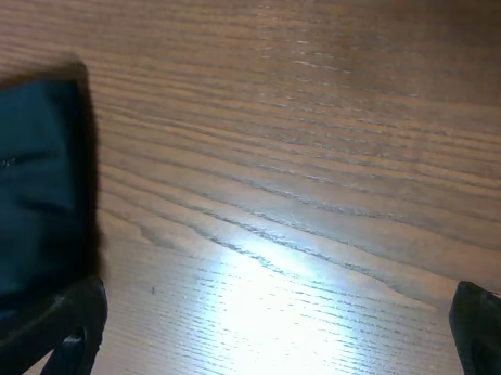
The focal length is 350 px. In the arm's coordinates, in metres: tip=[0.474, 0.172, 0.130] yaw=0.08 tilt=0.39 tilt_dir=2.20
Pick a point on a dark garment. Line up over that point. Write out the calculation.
Dark garment: at (15, 235)
Going straight down, the gripper lands at: (324, 211)
Offset right in the picture ≈ -0.224 m
Offset up in the picture ≈ -0.024 m
Picture right, in the arm's axes = (cos(yaw), sin(yaw)) = (cos(0.08), sin(0.08)) = (0.997, 0.080)
Picture up, in the arm's axes = (-sin(yaw), cos(yaw)) = (-0.080, 0.997)
Move = offset right · picture right + offset up · picture up = -0.224 · (0.997, 0.080) + (-0.024) · (-0.080, 0.997) = (-0.221, -0.042) m
Goal = tip + move = (0.474, 0.172) + (-0.221, -0.042) = (0.253, 0.130) m
Length of the move = √((-0.221)² + (-0.042)²) = 0.225 m
Lined up to begin with (within 0.02 m)? 0.225 ≥ 0.02, so no
